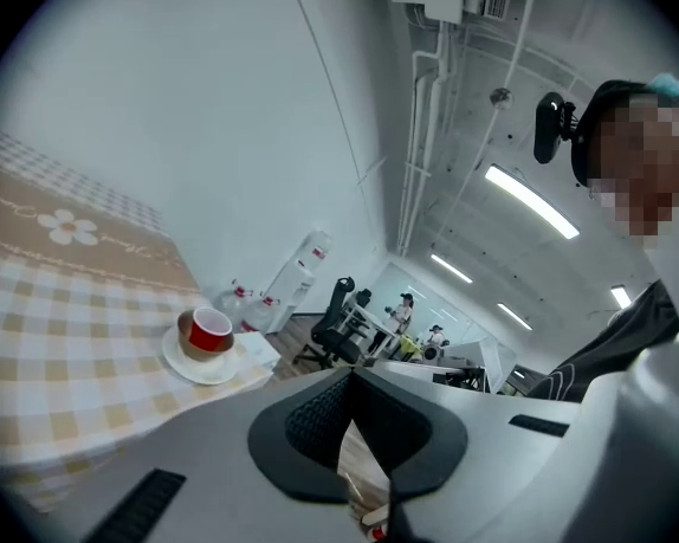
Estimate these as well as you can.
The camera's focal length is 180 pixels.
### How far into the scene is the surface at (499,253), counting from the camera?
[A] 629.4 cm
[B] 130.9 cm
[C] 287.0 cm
[C]

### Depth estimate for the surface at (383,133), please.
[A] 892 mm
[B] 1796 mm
[B]

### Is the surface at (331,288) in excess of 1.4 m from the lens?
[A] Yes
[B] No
[A]

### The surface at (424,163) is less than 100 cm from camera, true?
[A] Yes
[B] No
[B]

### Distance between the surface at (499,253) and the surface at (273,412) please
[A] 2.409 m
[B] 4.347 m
[B]

